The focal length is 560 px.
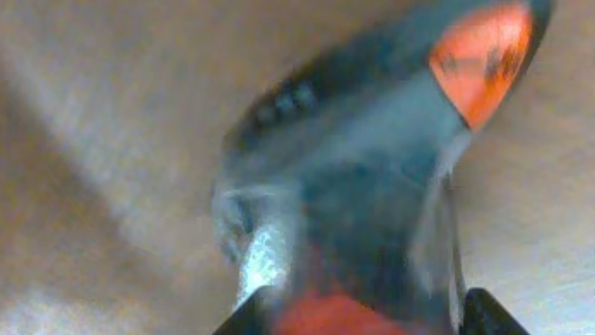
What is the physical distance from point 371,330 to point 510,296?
50 millimetres

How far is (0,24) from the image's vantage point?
12.4cm

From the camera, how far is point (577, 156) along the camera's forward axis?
105 millimetres

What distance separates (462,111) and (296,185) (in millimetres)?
29

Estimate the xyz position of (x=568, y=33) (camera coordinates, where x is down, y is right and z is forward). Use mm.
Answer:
(-26, 53, 101)

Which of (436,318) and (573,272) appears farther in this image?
(573,272)

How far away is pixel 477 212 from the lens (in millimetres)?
111

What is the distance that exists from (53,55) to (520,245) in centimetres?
10.6

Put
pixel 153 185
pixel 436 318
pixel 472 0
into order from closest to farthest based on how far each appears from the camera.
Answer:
pixel 436 318, pixel 472 0, pixel 153 185

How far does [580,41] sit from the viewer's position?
101 millimetres

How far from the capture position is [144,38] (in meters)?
0.118

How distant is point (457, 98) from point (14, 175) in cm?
9.8

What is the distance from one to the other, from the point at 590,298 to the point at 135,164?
0.099 m

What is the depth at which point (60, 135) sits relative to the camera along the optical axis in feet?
0.414

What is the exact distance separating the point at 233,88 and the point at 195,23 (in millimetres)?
15

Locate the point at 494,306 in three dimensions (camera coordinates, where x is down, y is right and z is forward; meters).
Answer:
(0.021, 0.030, 0.082)

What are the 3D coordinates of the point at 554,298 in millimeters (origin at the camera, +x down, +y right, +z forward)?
(27, 53, 111)

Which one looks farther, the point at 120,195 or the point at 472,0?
the point at 120,195

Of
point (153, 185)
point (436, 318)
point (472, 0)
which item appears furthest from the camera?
point (153, 185)

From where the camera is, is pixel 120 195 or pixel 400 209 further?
pixel 120 195

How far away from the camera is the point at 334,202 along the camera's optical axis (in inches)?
3.31

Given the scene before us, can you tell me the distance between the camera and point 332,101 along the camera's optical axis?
3.70 inches

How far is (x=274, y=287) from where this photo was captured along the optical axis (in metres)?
0.084
